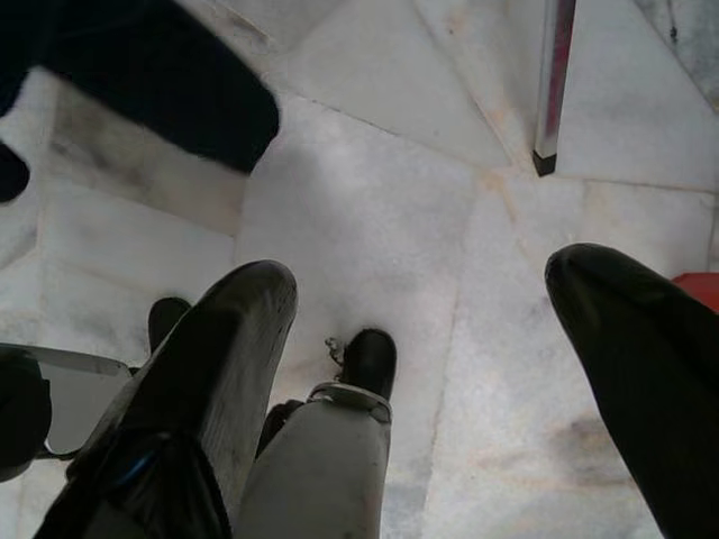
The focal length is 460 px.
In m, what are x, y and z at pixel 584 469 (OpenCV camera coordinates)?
(0.310, 0.282, 0.618)

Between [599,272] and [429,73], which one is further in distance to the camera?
[429,73]

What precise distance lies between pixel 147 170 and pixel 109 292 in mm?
176

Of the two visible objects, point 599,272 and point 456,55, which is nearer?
point 599,272

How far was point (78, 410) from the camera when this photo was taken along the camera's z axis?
0.36 metres

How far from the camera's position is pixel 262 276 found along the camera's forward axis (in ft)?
0.30

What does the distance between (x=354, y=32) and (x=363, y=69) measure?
50mm

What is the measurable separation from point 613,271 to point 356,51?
0.59 m

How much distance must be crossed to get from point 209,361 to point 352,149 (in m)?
0.56

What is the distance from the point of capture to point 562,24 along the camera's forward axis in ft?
1.30

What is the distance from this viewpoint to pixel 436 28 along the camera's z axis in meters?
0.59

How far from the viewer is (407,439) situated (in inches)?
24.61

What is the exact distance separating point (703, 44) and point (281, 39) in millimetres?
539

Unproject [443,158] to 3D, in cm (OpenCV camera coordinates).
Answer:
(11.2, -13.7, 59.4)

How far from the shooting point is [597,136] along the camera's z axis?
0.58 metres

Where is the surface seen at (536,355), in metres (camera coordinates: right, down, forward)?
(0.238, 0.122, 0.604)

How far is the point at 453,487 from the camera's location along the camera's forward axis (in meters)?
0.63

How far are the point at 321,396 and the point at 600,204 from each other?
1.400ft

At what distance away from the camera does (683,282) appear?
56.1cm

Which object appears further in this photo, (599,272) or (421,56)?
(421,56)

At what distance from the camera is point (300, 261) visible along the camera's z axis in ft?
2.01
